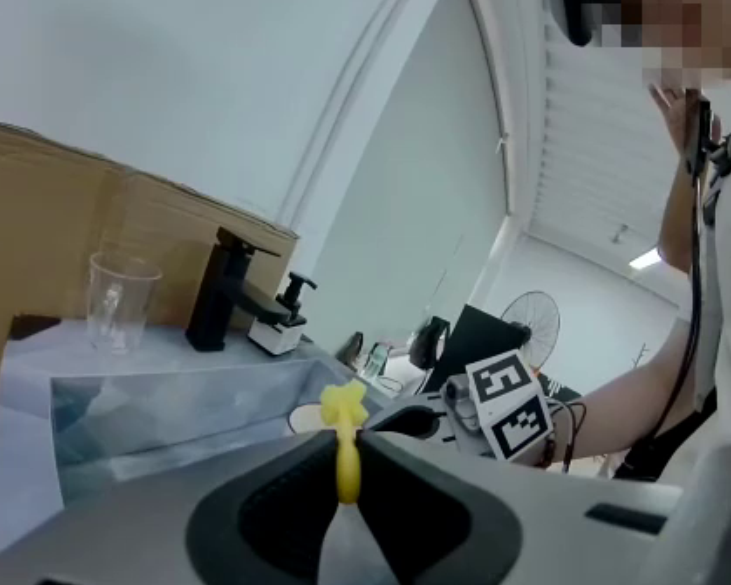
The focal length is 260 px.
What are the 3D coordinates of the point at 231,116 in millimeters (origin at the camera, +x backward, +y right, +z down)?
(-334, -200, -276)

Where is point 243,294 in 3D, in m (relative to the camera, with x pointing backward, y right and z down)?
(-0.287, -0.142, 0.001)

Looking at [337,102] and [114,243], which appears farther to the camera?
[337,102]

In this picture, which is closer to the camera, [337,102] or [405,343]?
[337,102]

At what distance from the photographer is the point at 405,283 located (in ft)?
5.476

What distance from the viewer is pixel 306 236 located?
53.2 cm

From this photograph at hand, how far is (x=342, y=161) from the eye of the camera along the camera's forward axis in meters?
0.526

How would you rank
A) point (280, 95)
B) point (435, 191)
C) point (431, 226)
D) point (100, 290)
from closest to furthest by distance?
point (100, 290), point (280, 95), point (435, 191), point (431, 226)

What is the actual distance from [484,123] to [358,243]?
1486 mm

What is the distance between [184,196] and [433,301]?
7.157 ft

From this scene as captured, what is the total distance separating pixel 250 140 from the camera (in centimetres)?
37.8

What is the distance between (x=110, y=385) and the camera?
19.2cm

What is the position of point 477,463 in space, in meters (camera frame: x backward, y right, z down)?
(-0.072, 0.036, 0.053)

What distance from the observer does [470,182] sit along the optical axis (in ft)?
6.211

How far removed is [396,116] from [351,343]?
1.093 m

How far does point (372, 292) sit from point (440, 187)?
30.30 inches

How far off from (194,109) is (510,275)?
4.353m

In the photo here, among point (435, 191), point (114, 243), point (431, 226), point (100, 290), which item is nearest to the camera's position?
point (100, 290)

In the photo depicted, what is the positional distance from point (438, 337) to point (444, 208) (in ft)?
3.832

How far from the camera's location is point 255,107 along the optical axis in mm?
359

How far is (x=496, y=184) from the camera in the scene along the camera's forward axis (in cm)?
251.1

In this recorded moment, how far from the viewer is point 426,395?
30.7 centimetres

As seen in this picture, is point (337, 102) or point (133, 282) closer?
point (133, 282)
